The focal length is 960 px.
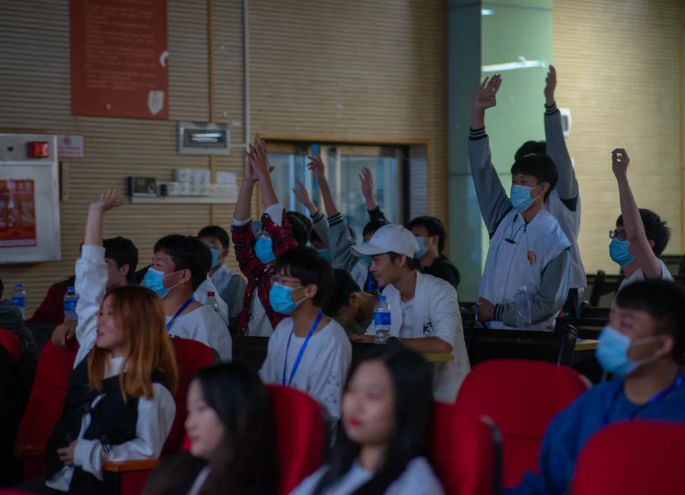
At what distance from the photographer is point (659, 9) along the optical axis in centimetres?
1177

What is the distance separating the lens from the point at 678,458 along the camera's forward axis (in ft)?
6.58

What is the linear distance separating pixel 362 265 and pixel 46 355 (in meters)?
3.11

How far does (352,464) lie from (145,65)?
6.57 meters

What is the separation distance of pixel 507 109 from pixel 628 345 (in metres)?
7.65

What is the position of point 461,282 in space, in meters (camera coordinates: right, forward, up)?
(1.25, 10.07, -0.37)

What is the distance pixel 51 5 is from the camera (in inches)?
318

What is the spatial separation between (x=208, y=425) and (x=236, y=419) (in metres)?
0.08

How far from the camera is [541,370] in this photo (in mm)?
2957

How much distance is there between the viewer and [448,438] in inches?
97.0

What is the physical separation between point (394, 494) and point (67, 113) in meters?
6.53

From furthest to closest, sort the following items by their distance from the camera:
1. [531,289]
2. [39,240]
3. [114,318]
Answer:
1. [39,240]
2. [531,289]
3. [114,318]

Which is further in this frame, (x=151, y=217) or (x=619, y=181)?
(x=151, y=217)

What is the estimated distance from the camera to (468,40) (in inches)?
396

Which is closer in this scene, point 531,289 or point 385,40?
point 531,289

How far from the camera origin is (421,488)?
2.36 meters

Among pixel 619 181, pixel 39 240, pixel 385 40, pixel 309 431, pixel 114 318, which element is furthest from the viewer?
pixel 385 40

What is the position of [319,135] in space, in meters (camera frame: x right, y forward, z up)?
(-0.22, 9.56, 1.11)

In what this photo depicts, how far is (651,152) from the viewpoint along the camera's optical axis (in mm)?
11734

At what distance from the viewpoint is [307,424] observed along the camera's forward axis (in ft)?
9.02

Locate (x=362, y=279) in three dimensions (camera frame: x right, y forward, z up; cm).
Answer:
(14, 682, -23)

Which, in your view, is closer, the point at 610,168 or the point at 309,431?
the point at 309,431

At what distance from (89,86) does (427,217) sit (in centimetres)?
329
